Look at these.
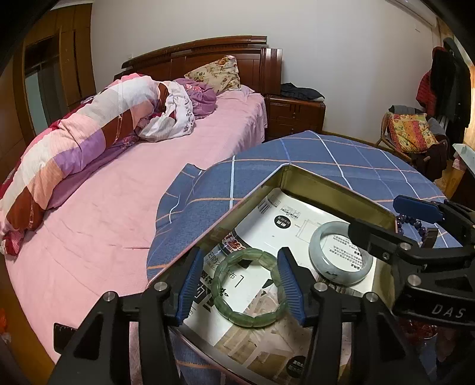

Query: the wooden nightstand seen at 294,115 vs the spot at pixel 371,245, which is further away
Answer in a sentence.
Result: In terms of distance to the camera, between the wooden nightstand seen at 294,115 and the spot at pixel 371,245 the larger belongs to the wooden nightstand seen at 294,115.
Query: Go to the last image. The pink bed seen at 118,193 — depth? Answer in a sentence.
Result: The pink bed seen at 118,193 lies at roughly 0.462 meters from the camera.
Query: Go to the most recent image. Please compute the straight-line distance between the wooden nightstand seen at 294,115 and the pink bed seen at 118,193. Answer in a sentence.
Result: From the wooden nightstand seen at 294,115 to the pink bed seen at 118,193 it is 1.462 meters.
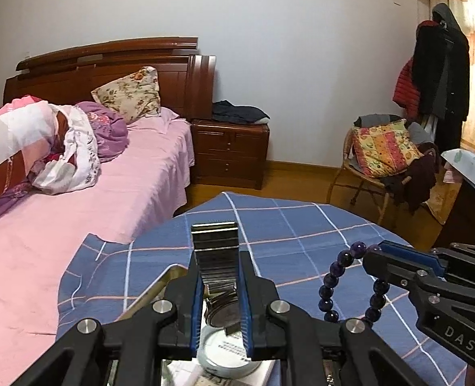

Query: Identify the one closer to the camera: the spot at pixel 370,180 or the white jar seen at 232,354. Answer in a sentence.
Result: When the spot at pixel 370,180 and the white jar seen at 232,354 are compared by distance to the camera, the closer is the white jar seen at 232,354.
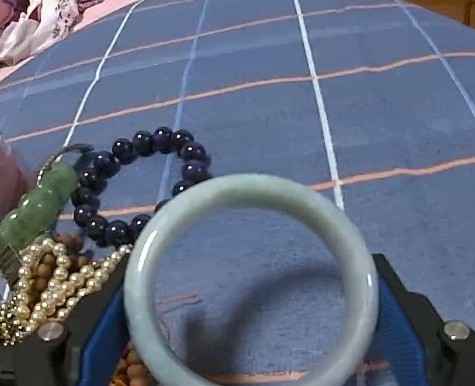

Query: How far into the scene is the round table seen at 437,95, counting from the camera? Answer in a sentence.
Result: The camera sees the round table seen at 437,95 at a depth of 0.187 meters.
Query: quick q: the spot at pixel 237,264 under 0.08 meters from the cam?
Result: No.
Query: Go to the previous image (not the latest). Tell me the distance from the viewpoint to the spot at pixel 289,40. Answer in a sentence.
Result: The spot at pixel 289,40 appears at a camera distance of 1.686 meters.
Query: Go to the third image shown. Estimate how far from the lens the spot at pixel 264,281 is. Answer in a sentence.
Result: The picture puts the spot at pixel 264,281 at a depth of 0.149 meters.
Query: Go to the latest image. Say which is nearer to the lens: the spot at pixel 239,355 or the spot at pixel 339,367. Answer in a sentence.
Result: Of the spot at pixel 239,355 and the spot at pixel 339,367, nearest the camera position is the spot at pixel 339,367.
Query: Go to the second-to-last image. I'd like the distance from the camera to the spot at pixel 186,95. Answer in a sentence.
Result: The range from the camera to the spot at pixel 186,95 is 1.647 meters.
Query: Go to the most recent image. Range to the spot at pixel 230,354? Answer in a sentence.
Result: The distance between the lens and the spot at pixel 230,354 is 0.132 meters.
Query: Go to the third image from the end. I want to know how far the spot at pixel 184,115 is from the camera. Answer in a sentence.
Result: The camera is separated from the spot at pixel 184,115 by 0.754 meters.
